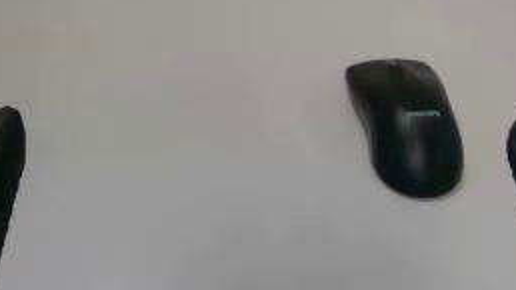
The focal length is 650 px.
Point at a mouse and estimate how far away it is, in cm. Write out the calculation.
Location: (397, 89)
Edge pixels: (368, 140), (452, 112)
Size in the image = sqrt((452 - 368)^2 + (140 - 112)^2) = 89 px
Actual size ≈ 5.1 cm
Distance from the camera = focal length * actual size / size in the image = 650 * 5.1 / 89 = 37.2 cm
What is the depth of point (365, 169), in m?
0.398
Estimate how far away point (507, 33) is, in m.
0.495
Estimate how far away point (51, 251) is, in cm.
35.7
